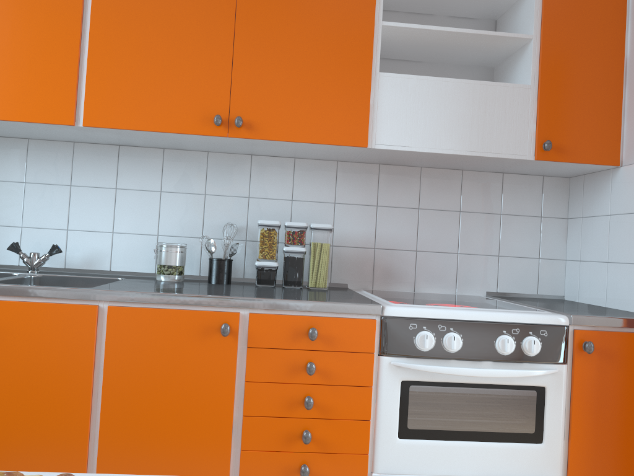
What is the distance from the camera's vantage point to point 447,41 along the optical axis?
219 cm

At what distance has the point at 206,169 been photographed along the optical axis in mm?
2353

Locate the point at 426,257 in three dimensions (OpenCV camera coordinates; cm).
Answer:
(55, 11, 242)

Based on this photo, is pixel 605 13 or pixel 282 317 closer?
pixel 282 317

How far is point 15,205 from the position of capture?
7.51 feet

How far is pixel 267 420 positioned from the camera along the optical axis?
1683 mm

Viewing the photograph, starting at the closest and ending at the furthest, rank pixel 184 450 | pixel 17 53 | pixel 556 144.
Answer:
1. pixel 184 450
2. pixel 17 53
3. pixel 556 144

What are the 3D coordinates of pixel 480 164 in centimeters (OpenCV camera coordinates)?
(75, -28, 227)

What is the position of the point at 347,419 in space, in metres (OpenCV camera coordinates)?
(0.15, 0.58, 1.71)

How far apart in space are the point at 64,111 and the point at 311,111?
89 centimetres

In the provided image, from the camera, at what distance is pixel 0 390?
1625mm

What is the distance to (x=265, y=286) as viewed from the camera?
2.15 metres

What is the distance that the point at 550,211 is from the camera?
8.09 ft

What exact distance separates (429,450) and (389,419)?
165 millimetres

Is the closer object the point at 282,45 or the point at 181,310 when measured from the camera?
the point at 181,310

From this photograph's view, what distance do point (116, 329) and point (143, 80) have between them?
90 cm

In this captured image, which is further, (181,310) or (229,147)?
(229,147)

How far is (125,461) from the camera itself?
165 centimetres

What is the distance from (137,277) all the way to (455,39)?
1.58 m

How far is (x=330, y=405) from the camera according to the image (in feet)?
5.57

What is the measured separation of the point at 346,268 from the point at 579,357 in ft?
3.18

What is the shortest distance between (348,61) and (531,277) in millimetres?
1262

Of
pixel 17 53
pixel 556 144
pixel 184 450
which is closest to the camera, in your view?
pixel 184 450
